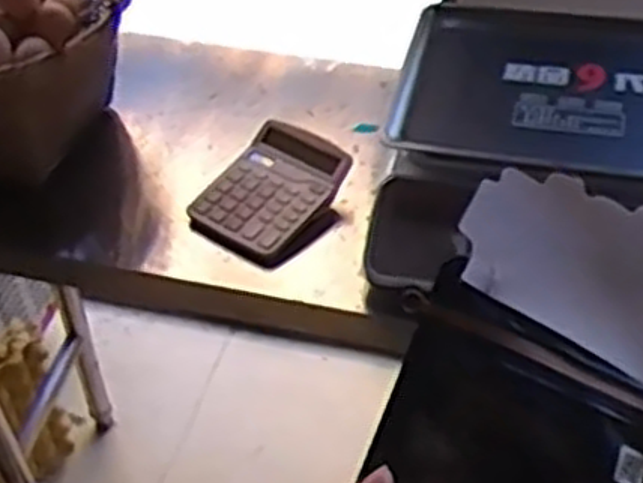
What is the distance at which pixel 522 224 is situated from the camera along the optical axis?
0.441 meters

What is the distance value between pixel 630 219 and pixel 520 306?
0.210ft

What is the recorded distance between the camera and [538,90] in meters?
0.982

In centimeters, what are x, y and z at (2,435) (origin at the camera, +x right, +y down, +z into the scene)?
(-46.4, 28.3, 147.6)

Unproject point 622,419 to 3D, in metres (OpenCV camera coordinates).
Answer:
(0.132, 0.078, 0.432)

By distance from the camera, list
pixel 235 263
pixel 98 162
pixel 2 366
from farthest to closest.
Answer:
1. pixel 2 366
2. pixel 98 162
3. pixel 235 263

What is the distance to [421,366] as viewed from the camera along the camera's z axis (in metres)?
0.428

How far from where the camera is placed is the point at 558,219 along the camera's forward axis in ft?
1.455

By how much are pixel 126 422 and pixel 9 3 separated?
1071mm

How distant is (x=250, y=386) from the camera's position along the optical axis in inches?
77.01

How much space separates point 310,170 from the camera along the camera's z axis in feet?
3.394

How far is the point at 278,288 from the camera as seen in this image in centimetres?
97.1

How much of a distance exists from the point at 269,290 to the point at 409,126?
0.206 m

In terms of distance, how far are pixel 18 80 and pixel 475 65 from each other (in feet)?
1.470

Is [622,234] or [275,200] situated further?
[275,200]

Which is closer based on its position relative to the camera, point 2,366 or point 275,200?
point 275,200

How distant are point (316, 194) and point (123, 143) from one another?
1.067 feet

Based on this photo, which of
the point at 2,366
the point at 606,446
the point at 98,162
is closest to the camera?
the point at 606,446

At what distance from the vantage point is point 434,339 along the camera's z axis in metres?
0.430

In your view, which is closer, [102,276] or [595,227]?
[595,227]

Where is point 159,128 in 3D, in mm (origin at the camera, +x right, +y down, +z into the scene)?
(-190, -134, 1194)

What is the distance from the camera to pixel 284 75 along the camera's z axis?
1.181 metres

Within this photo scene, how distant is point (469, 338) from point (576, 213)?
75 mm
